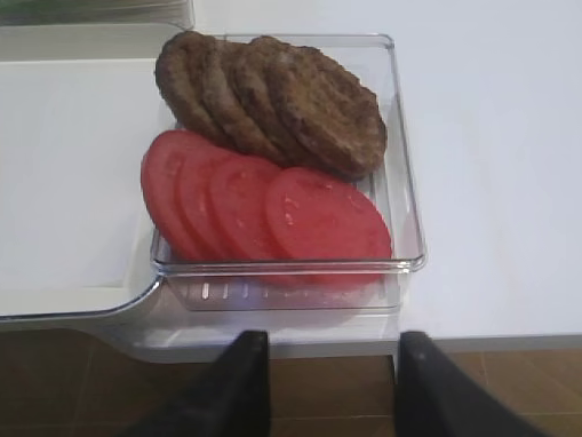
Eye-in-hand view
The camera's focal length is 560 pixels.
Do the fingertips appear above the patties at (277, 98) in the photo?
No.
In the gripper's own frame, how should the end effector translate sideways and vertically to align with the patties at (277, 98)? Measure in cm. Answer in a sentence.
To line the gripper up with the patties at (277, 98) in its own frame, it should move 3.1 cm left and 3.5 cm up.
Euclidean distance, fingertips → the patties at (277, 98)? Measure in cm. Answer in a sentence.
Measured at the fingertips, my distance to the patties at (277, 98) is 22.4 cm.
